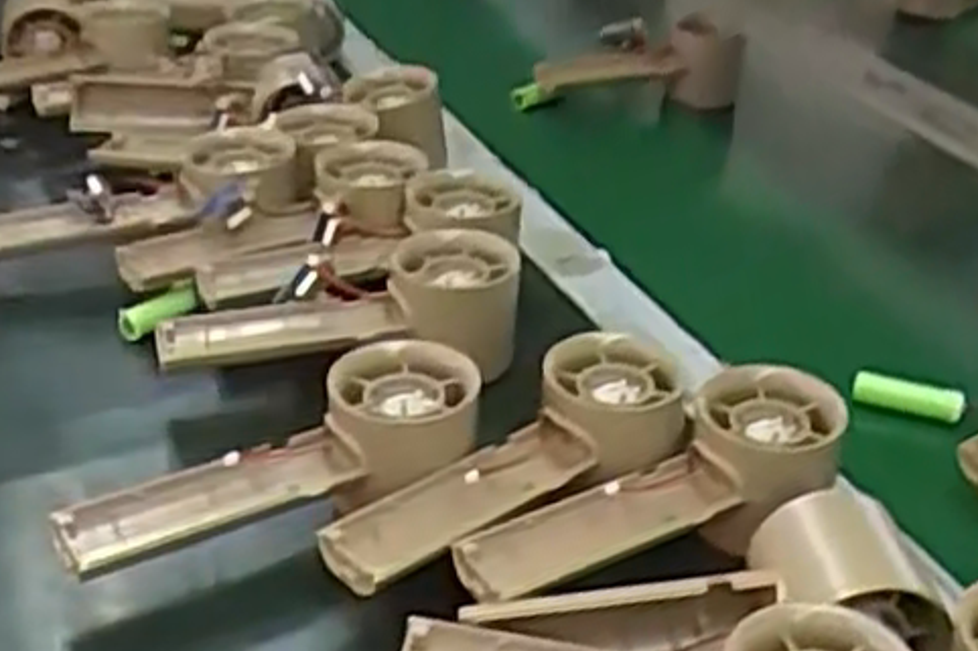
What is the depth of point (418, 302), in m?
0.57
